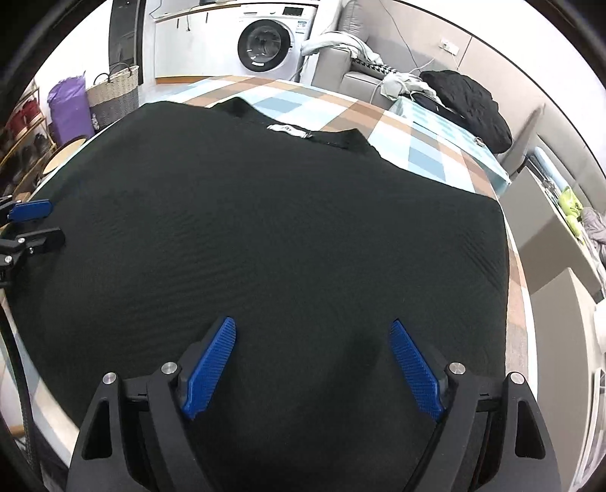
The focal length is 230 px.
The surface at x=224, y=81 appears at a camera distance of 36.9 centimetres.
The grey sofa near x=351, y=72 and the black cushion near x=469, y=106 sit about 89.1 centimetres from each other.
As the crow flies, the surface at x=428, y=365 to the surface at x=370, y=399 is 4.7 centimetres.
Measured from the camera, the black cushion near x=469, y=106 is 110.7 centimetres away.
